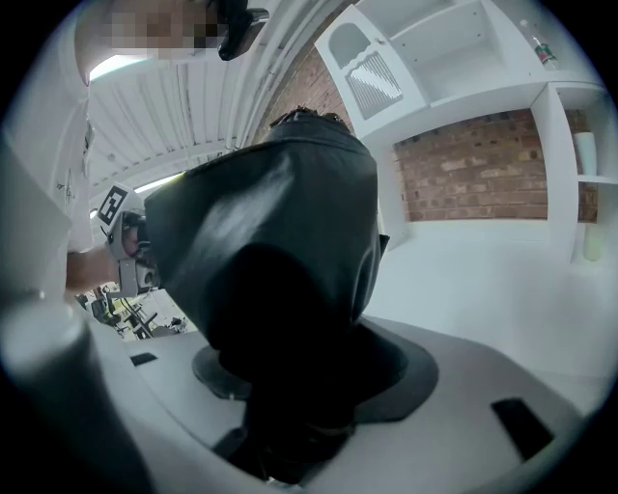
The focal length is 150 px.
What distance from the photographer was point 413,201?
0.671 metres

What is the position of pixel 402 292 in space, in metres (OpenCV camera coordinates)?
(0.240, 0.117, 0.350)

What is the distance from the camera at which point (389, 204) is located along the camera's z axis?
59.9 cm

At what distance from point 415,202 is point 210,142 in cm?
297.2

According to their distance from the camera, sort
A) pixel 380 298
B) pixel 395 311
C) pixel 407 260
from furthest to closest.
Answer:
pixel 407 260 → pixel 380 298 → pixel 395 311

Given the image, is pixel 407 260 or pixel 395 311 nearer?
pixel 395 311

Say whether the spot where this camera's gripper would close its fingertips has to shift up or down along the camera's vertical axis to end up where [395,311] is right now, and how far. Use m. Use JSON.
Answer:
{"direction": "down", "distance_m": 0.093}

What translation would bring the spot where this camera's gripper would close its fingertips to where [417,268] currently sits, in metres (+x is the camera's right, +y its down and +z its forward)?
(0.351, 0.010, 0.312)

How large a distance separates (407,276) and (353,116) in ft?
2.083

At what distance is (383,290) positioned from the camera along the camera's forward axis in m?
0.387

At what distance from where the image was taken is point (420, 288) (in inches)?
13.09

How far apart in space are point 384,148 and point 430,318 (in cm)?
74.4

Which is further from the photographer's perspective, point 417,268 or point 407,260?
point 407,260

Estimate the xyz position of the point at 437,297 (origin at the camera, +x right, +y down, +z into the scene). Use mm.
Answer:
(300, 116, 278)

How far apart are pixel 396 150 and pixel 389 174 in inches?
7.31

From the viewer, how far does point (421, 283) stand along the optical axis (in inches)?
13.80

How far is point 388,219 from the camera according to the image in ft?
1.960

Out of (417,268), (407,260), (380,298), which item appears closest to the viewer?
(380,298)

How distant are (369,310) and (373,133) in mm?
615

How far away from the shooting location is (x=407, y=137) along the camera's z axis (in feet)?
1.658

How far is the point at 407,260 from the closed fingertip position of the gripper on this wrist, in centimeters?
52.0

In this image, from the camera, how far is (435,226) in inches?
22.12

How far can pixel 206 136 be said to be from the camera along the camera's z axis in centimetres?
164.2

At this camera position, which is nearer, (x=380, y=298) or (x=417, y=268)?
(x=380, y=298)

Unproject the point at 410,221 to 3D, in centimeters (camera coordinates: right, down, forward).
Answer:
(54.5, -15.9, 71.9)

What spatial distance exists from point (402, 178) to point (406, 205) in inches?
5.70
